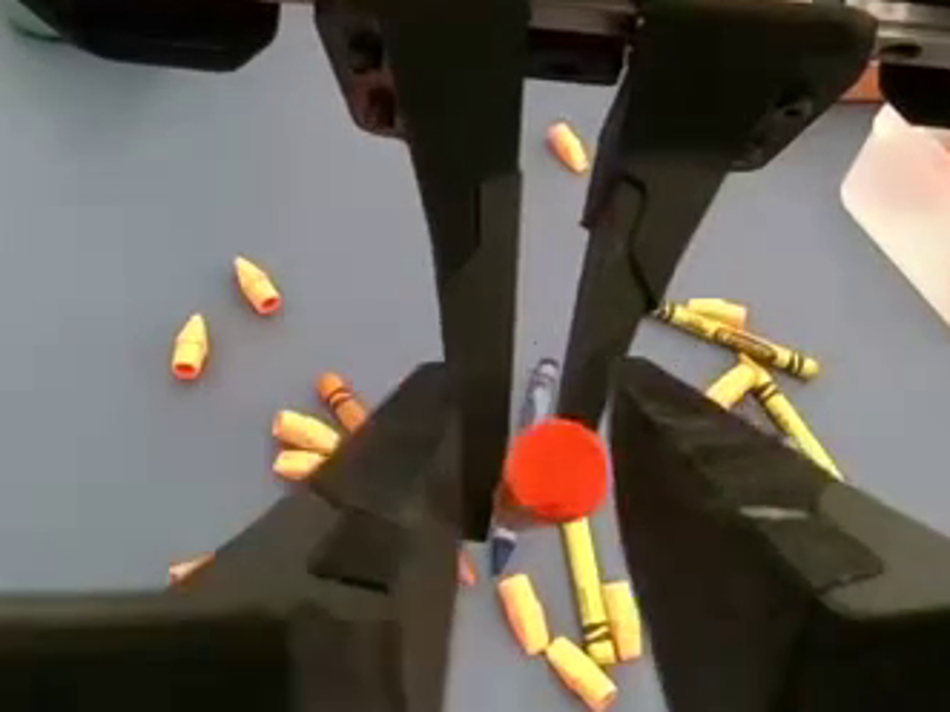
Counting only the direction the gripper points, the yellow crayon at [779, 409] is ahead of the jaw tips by 25 cm.
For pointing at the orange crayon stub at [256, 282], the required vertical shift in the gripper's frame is down.
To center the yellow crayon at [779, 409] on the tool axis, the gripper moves 13 cm to the right and 14 cm down.
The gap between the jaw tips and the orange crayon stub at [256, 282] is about 27 cm.
